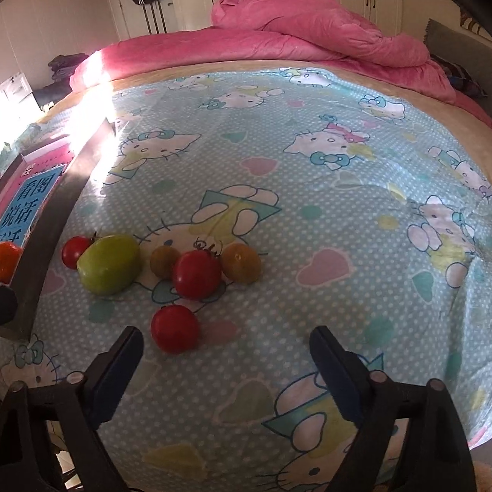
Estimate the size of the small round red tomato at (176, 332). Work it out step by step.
Physical span: about 2.7 cm
Edges: (166, 306), (183, 351)
Span in the image = sqrt((183 - 166)^2 + (351 - 306)^2) = 48 px
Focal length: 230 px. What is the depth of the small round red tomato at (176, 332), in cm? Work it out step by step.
Distance = focal length * physical span / span in the image = 230 * 2.7 / 48 = 12.9 cm
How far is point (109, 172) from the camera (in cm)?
22.6
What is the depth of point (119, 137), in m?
0.268
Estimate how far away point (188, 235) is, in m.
0.173
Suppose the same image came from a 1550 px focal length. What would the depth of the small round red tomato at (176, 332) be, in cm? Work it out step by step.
Distance = focal length * physical span / span in the image = 1550 * 2.7 / 48 = 87.2 cm
